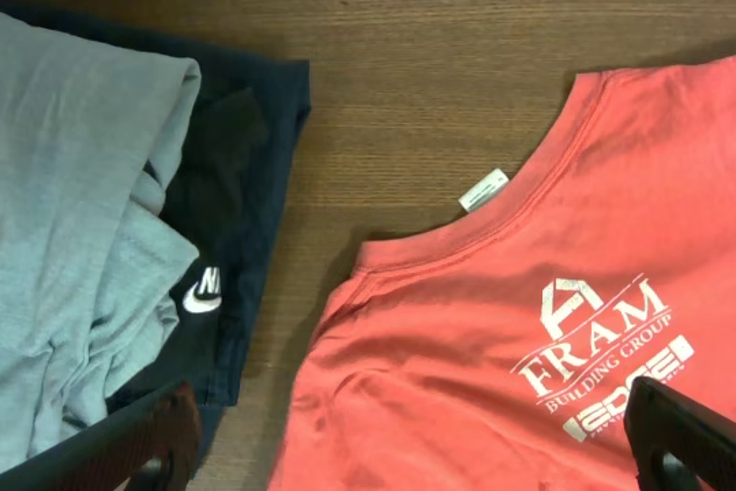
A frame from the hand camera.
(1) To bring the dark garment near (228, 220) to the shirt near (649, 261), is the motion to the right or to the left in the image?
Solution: right
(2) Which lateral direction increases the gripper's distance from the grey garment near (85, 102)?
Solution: right
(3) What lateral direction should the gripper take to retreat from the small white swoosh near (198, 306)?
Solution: right
